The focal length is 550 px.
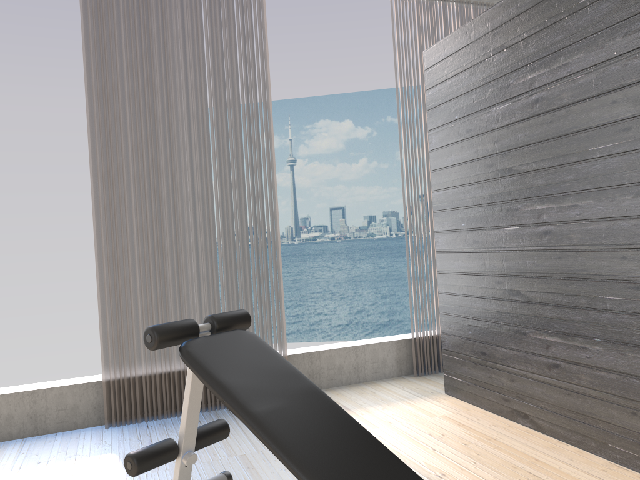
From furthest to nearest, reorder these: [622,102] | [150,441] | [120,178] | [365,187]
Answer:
[365,187] > [120,178] > [150,441] > [622,102]

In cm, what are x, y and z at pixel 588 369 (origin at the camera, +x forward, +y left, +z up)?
(239, -116, -56)

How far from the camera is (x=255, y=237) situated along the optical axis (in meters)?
3.52

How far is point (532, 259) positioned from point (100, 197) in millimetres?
2373

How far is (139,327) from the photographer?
330 centimetres

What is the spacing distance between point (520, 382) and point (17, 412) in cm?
273

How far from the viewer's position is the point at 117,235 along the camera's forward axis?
10.6 ft

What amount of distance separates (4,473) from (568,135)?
3.01 m

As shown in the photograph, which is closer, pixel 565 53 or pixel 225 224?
pixel 565 53

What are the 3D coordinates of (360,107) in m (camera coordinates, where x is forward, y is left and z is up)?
(32.74, -2.42, 7.84)

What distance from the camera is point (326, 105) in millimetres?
33066

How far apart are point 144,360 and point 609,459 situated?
2.46 metres

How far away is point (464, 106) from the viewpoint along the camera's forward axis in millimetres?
3108

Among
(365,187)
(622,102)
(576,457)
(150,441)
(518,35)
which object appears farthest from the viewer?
(365,187)

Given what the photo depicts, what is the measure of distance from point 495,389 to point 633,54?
1.77m

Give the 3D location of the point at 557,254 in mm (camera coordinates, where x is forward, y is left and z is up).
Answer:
(2524, -1080, -67)

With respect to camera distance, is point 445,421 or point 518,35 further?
point 445,421

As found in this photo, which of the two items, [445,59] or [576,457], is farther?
[445,59]

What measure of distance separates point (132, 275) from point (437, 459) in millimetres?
1965

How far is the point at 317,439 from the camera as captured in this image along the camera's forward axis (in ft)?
5.33

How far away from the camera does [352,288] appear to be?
108ft

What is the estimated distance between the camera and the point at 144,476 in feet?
8.08

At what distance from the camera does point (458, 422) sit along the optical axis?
292 centimetres
